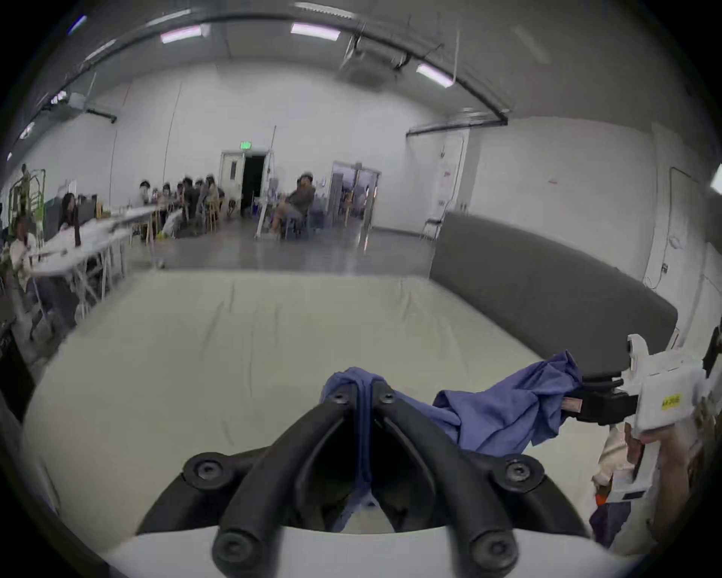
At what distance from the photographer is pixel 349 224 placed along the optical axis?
282.11 inches

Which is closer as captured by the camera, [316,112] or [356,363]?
[356,363]

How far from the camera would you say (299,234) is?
180.17 inches

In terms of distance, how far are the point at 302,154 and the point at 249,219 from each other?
8.352 ft

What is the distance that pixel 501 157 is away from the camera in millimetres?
5375

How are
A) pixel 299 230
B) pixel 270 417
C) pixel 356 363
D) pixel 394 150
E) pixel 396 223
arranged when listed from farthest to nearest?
1. pixel 396 223
2. pixel 394 150
3. pixel 299 230
4. pixel 356 363
5. pixel 270 417

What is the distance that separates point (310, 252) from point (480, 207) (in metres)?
6.35

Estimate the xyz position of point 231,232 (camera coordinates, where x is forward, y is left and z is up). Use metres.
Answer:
(3.951, 2.779, 1.228)

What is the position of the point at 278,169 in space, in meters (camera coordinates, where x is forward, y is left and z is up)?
(5.481, 2.494, 3.593)

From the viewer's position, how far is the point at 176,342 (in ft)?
1.61

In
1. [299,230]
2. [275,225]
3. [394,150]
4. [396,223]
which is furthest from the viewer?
[396,223]

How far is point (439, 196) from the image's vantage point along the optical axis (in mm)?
7423

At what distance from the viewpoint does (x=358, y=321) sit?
2.739 ft

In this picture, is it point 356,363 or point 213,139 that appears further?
point 213,139

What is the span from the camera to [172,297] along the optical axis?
69.4 cm

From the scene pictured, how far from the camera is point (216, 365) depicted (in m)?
0.48

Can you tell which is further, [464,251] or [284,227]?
[284,227]

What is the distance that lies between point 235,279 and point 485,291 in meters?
1.33

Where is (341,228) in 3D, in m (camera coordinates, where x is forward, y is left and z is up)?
(6.419, 0.605, 1.884)

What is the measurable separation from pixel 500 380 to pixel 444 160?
344.67 inches

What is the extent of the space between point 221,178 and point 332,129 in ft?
12.14

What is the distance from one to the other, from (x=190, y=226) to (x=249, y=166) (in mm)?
3030

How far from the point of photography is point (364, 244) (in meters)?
4.93
